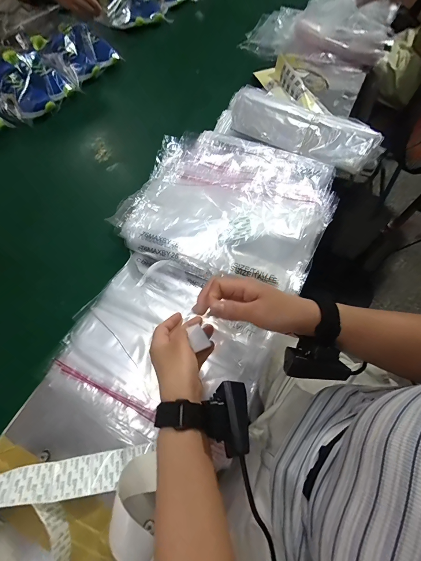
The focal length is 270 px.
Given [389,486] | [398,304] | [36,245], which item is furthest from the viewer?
[398,304]

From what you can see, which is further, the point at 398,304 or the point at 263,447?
the point at 398,304

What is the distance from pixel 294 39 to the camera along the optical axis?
778 millimetres

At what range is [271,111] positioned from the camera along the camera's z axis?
0.52 m

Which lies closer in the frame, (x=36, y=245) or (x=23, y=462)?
(x=23, y=462)

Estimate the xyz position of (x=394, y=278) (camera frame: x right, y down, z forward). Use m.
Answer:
(0.876, -0.010, 1.268)

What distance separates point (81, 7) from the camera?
71.5 cm

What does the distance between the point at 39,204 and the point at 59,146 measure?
162mm

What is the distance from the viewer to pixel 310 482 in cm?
30.4

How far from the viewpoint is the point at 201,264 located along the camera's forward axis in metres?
0.42

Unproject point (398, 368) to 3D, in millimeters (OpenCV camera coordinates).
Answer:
(238, 112, 338)

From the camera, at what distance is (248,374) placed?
0.38 meters

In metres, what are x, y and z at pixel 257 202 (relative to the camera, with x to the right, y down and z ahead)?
(0.078, -0.130, 0.445)

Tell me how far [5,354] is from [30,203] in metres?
0.47

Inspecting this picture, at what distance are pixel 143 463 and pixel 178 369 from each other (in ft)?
0.42

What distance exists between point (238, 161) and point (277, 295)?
323 mm

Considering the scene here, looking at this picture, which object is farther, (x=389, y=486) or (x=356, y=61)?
(x=356, y=61)

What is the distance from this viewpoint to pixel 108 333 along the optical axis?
39.7cm

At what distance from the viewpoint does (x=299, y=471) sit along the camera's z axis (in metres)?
0.33

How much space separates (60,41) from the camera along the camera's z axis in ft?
2.25

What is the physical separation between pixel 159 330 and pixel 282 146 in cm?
43.3

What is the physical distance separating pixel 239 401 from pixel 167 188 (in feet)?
1.28

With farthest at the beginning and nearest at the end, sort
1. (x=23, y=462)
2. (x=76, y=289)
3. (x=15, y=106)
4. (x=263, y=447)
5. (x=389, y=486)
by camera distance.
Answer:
1. (x=76, y=289)
2. (x=15, y=106)
3. (x=263, y=447)
4. (x=23, y=462)
5. (x=389, y=486)
